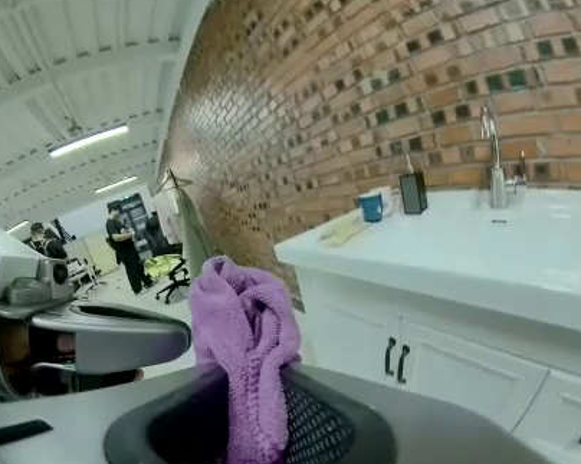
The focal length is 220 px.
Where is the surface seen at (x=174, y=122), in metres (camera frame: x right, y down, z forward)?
(-1.515, -1.541, 2.565)

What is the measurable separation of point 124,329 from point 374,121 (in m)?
0.92

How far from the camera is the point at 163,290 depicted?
2.54 meters

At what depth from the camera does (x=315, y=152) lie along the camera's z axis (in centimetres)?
104.3

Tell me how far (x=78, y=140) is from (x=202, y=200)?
190.3cm

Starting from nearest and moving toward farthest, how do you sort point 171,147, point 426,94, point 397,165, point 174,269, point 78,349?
point 78,349 < point 426,94 < point 397,165 < point 174,269 < point 171,147

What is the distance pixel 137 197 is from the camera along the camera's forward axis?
159.16 inches

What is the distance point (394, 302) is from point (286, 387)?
41.2 centimetres

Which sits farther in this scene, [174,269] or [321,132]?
[174,269]

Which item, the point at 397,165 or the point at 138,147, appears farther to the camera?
the point at 138,147

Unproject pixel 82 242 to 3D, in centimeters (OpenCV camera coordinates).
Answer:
(-527.4, 11.8, 404.3)

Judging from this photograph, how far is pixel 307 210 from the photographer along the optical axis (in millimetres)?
1238

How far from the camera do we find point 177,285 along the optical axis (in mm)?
2572

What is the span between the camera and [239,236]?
7.019ft

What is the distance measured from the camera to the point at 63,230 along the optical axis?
12.029 feet

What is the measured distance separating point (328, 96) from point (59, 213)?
6053mm

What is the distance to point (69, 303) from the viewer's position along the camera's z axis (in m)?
0.11

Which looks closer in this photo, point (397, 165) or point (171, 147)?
point (397, 165)

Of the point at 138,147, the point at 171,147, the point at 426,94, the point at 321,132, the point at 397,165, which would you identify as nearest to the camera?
the point at 426,94

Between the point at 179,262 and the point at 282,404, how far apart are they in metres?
2.77

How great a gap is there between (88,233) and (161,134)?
11.141 feet

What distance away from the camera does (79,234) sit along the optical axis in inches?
154.33

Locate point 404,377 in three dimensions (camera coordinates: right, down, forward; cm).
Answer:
(28.9, 33.7, 43.7)
